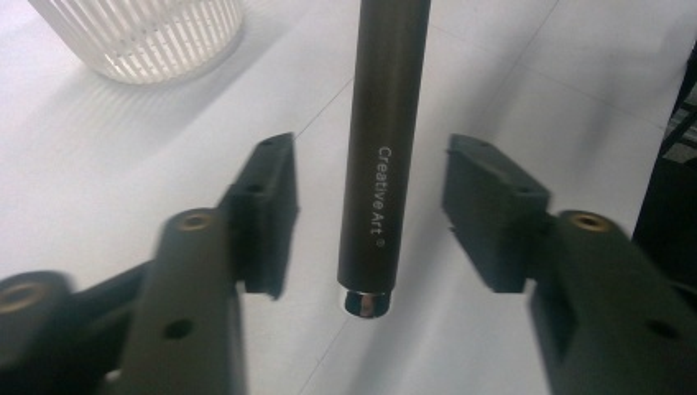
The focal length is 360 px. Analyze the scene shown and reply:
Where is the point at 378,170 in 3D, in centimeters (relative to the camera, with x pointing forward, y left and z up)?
(9.1, -0.8, 0.7)

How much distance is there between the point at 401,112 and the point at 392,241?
3.3 centimetres

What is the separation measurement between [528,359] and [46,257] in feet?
0.848

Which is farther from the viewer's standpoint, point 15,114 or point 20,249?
point 15,114

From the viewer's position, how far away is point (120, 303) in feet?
0.239

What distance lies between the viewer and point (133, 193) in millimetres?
213

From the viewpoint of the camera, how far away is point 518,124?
0.794 feet

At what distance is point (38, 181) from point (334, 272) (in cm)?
19.0

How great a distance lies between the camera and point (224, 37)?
25.8 cm

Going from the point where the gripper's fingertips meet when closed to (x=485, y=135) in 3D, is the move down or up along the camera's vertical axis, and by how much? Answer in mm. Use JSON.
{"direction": "up", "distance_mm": 37}

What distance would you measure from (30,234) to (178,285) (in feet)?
0.664

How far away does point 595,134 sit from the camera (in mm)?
239

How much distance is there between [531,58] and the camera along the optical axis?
10.71 inches

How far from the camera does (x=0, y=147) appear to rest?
227 mm

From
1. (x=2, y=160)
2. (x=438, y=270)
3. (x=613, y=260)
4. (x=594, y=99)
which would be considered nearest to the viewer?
(x=613, y=260)

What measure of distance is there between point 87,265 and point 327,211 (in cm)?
13.4

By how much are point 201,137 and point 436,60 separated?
17.9 centimetres

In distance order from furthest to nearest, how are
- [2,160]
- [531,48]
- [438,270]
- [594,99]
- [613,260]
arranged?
[531,48], [594,99], [2,160], [438,270], [613,260]

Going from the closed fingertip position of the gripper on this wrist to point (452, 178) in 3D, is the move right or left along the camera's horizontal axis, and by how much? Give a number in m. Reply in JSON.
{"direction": "right", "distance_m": 0.027}

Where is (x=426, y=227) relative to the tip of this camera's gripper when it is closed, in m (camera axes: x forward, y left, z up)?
(0.097, -0.040, -0.022)

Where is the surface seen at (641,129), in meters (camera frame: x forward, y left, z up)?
(0.241, -0.200, 0.047)

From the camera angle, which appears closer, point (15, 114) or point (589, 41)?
point (15, 114)

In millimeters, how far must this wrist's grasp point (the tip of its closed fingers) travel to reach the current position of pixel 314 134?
136

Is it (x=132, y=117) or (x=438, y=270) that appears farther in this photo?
(x=132, y=117)

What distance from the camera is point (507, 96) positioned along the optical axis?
25.3cm

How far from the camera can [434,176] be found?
0.221 meters

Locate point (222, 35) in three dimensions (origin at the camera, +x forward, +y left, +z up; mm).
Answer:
(256, 91, 117)
